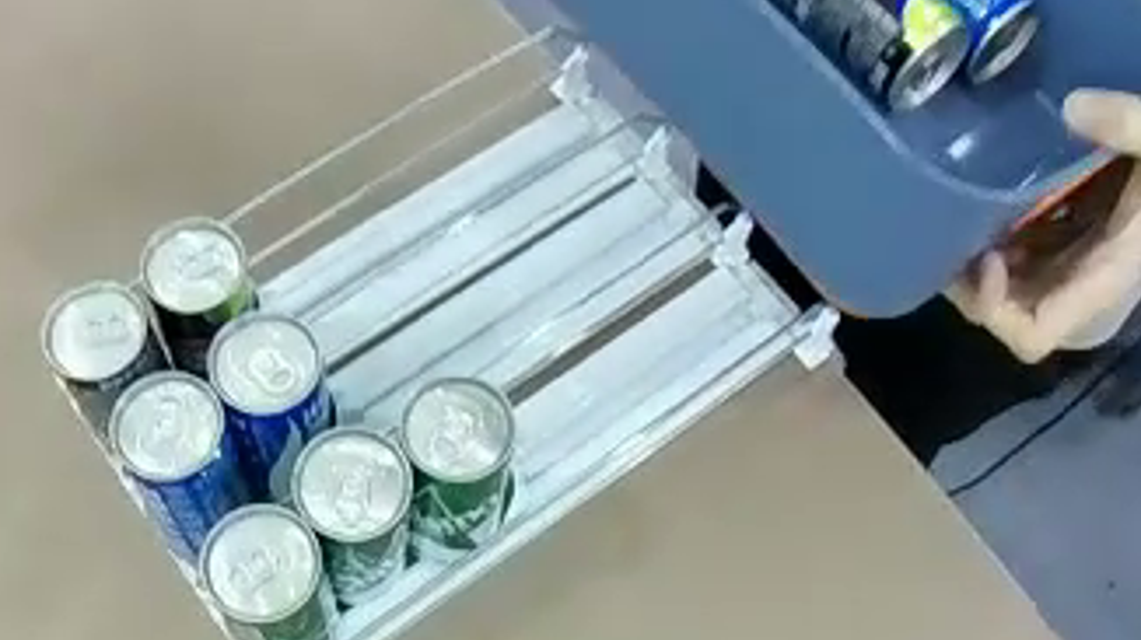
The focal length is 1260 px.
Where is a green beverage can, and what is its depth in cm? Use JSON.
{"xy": [355, 477], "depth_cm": 54.6}
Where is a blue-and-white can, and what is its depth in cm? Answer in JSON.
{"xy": [267, 372], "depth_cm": 56.2}
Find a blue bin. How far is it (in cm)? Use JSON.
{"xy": [883, 204], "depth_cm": 43.2}
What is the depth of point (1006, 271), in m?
0.458
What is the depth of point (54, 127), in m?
0.779
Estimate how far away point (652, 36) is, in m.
0.499
